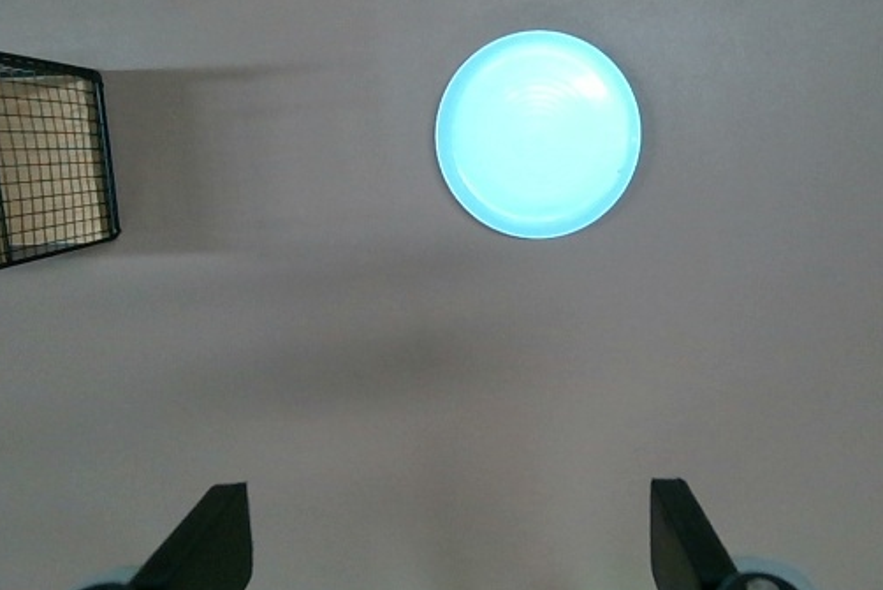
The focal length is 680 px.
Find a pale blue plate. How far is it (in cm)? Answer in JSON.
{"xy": [537, 134], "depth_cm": 62.6}
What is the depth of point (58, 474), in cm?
69.6
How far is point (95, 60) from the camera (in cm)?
62.8
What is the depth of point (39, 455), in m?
0.693
